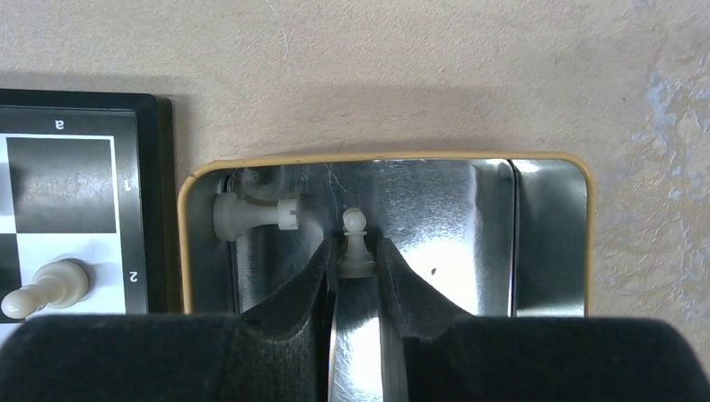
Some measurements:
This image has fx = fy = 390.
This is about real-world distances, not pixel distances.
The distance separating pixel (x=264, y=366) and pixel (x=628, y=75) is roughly 18.0 centimetres.
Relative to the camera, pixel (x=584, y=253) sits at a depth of 11.3 centimetres.
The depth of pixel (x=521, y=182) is 15.3 centimetres.
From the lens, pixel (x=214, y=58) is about 14.3 centimetres away.
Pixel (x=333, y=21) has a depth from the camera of 14.5 centimetres.
